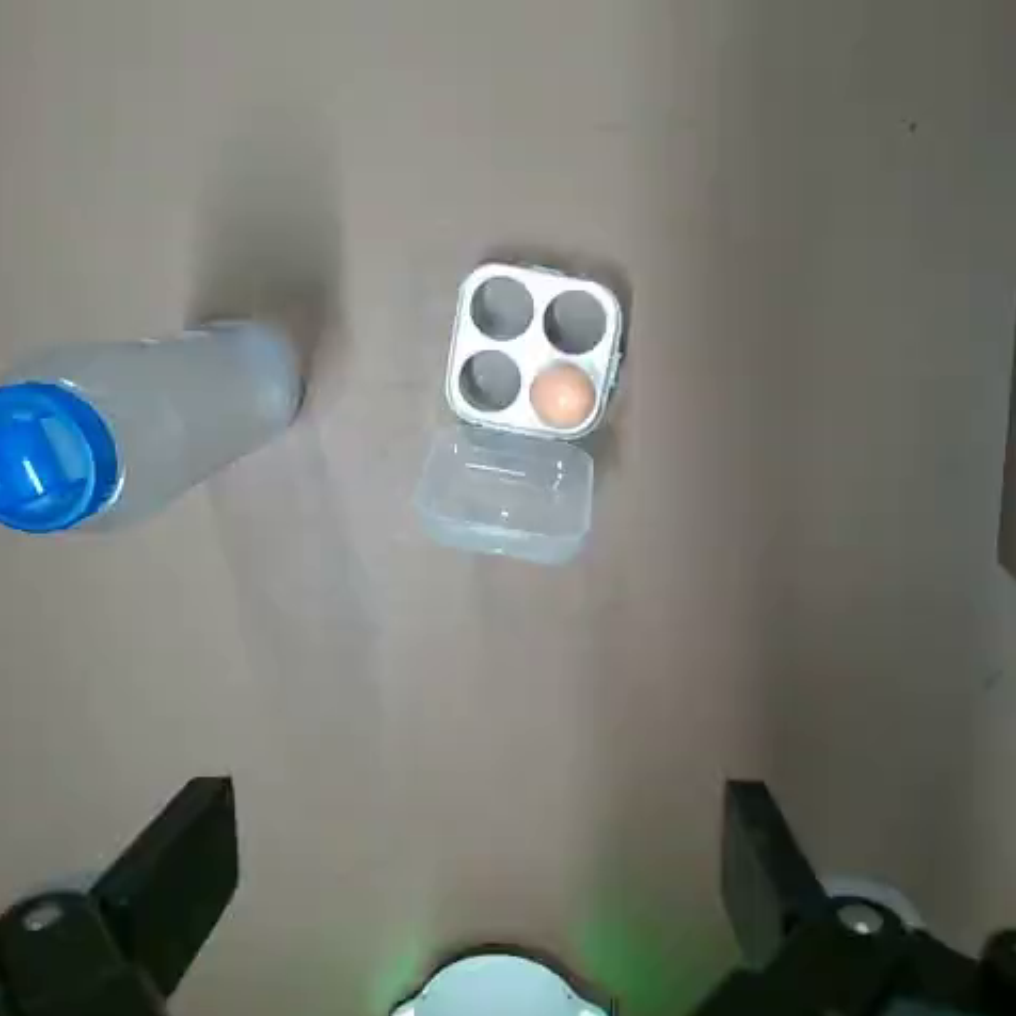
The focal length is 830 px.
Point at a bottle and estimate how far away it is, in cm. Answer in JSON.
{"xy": [90, 436], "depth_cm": 34.6}
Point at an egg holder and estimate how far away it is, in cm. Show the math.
Location: (528, 321)
Edges: (451, 336), (617, 365)
Span in pixels = √((617 − 451)² + (365 − 336)²) = 169 px
Physical span ≈ 10.9 cm
Distance from the camera = focal length × physical span ÷ span in pixels = 830 × 10.9 ÷ 169 = 53.5 cm
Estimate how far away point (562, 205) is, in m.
0.534
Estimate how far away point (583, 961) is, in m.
0.711
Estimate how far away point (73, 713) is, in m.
0.656
